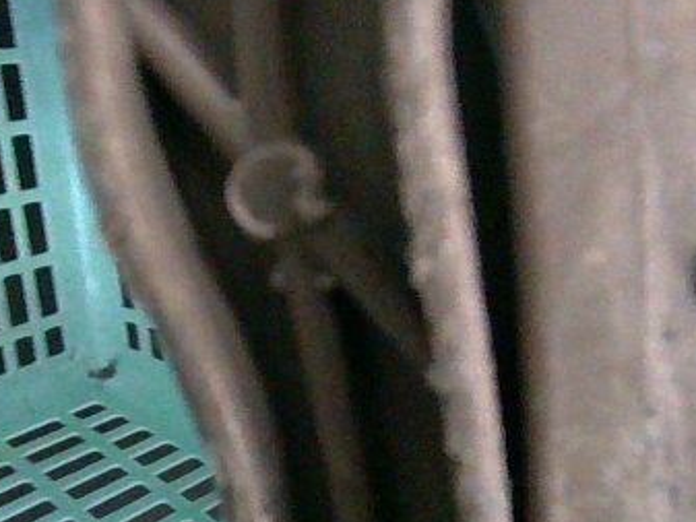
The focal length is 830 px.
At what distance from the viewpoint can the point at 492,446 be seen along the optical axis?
50 mm

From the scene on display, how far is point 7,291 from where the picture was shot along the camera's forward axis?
0.543 feet

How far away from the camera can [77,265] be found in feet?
0.59

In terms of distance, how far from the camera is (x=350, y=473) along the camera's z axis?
56mm

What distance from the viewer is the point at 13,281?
167mm

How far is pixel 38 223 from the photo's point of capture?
0.17 metres

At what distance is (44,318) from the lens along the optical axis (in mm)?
172
